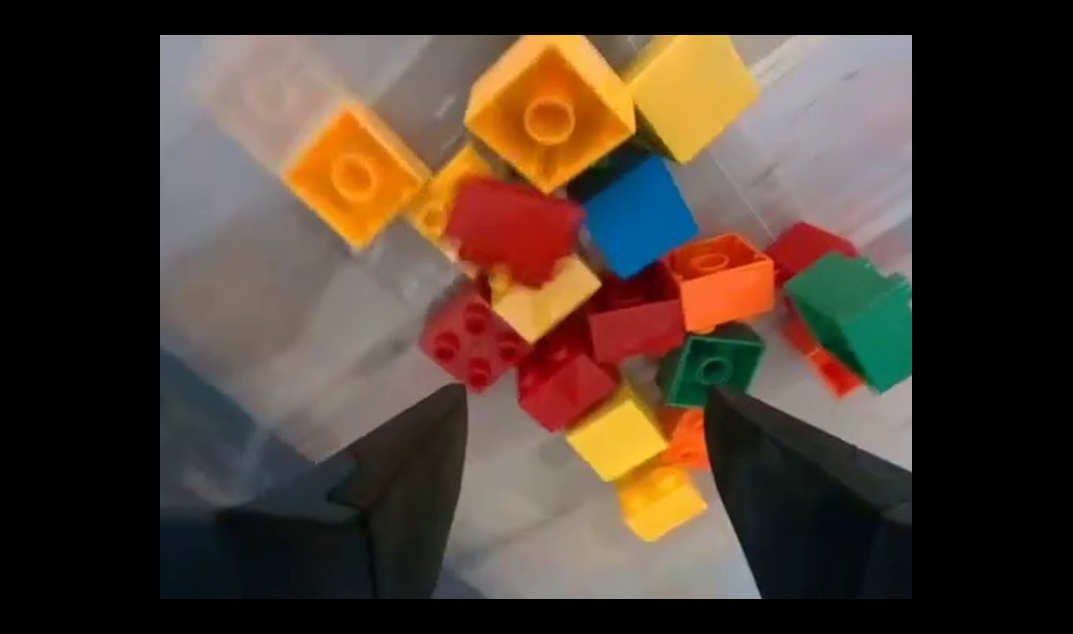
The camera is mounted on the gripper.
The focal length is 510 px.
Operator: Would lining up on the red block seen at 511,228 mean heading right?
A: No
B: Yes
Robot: A
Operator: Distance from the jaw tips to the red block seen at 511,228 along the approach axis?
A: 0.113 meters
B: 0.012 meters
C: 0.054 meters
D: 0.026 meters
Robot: C
